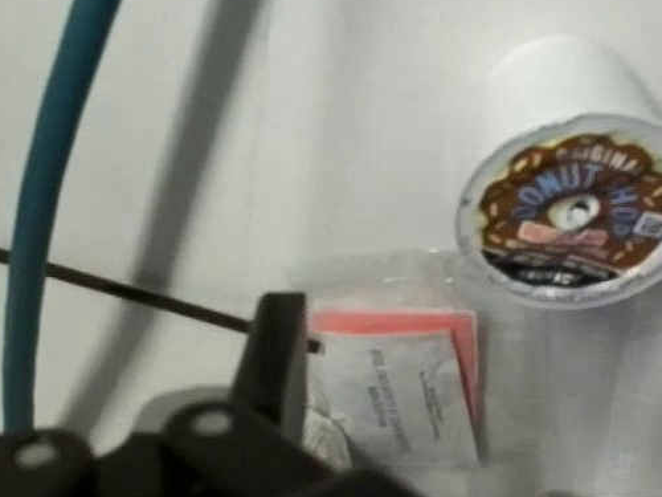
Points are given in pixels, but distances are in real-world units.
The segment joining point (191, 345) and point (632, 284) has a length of 13.5 cm.
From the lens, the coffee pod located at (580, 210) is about 19.4 cm away.
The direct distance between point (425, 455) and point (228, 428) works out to 19.7 cm.
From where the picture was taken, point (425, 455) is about 30.2 cm away.
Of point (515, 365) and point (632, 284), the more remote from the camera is point (515, 365).
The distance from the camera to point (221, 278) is 27.0 cm.
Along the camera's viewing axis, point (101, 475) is 11.3 cm out.
